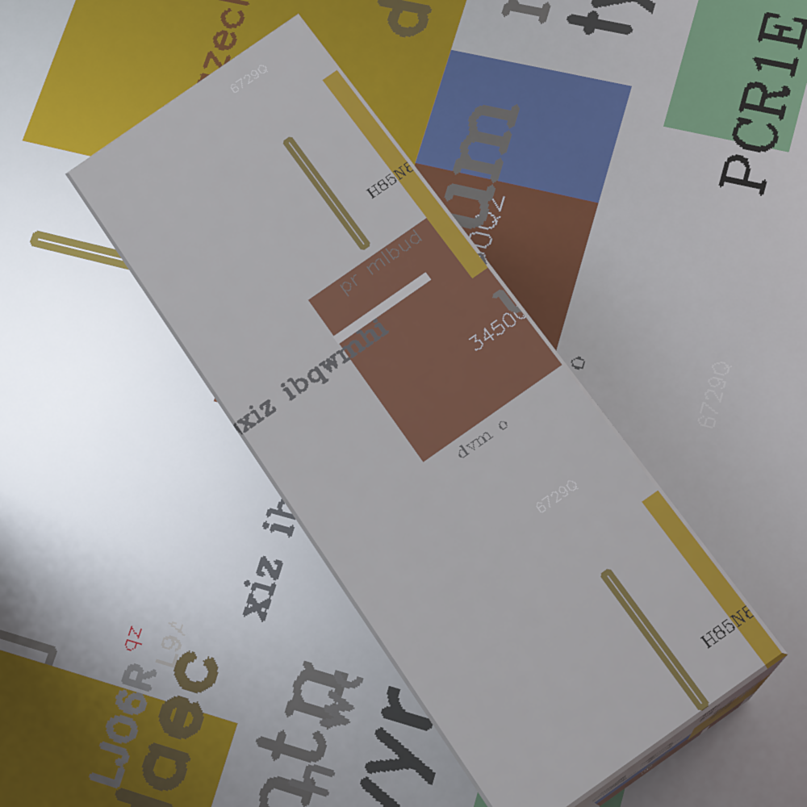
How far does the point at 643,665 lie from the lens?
27.9 centimetres

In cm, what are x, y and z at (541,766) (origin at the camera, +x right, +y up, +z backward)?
(2.5, -6.6, -27.6)

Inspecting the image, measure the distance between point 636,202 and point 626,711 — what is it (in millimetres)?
177

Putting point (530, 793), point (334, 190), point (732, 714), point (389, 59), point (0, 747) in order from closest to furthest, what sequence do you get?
point (530, 793)
point (334, 190)
point (732, 714)
point (0, 747)
point (389, 59)

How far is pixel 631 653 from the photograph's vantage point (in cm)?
27.9

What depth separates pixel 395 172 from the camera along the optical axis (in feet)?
1.02

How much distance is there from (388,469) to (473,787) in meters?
0.12

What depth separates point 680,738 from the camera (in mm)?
308

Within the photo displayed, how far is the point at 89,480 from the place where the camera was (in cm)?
41.5

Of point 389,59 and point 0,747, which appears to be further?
point 389,59

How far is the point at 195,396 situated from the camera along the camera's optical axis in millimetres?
417

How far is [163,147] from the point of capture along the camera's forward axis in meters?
0.32

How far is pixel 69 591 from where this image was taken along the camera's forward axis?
0.41 meters

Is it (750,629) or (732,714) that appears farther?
(732,714)

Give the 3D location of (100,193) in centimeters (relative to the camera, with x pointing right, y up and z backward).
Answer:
(-6.4, 4.4, -32.1)

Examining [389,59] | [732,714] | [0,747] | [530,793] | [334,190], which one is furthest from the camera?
[389,59]

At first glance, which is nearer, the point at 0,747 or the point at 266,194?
the point at 266,194

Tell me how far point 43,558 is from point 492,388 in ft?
0.55

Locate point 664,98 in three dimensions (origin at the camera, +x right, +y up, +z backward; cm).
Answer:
(7.2, 8.4, -42.0)

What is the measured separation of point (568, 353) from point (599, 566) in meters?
0.13

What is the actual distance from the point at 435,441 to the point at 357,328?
0.094 feet

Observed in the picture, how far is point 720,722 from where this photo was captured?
374mm
